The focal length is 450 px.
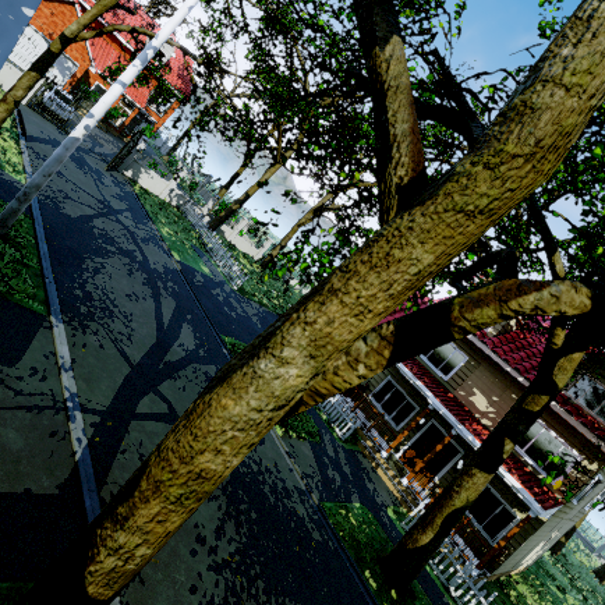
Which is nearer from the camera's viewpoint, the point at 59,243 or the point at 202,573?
the point at 202,573

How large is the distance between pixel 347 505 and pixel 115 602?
8.69 meters

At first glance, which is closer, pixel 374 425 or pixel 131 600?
pixel 131 600

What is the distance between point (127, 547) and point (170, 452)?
78 centimetres

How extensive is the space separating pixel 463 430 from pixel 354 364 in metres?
15.2

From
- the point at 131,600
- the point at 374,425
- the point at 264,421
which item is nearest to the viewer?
the point at 264,421

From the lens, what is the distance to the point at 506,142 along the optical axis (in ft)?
8.89

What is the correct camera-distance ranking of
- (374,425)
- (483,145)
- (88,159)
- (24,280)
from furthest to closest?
(88,159), (374,425), (24,280), (483,145)

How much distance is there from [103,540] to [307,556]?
25.7ft

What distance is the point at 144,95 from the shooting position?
3471cm

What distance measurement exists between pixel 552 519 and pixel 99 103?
19425 mm

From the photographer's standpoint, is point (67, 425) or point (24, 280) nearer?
point (67, 425)

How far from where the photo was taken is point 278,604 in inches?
330

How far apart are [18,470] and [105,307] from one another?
5958mm

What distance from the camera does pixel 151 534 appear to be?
337 cm

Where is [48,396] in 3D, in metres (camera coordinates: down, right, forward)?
(1.56, -4.35, 7.62)

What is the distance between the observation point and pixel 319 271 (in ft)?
24.3

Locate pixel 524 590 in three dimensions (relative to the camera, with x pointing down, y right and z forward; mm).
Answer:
(11542, 9007, 20492)

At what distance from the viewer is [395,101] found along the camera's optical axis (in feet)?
10.7

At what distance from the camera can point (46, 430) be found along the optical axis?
7.08 metres

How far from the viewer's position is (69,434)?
7.42m

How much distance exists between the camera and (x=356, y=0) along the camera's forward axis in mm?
3696

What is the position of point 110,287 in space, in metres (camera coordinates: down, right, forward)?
(-0.48, -5.57, 12.67)
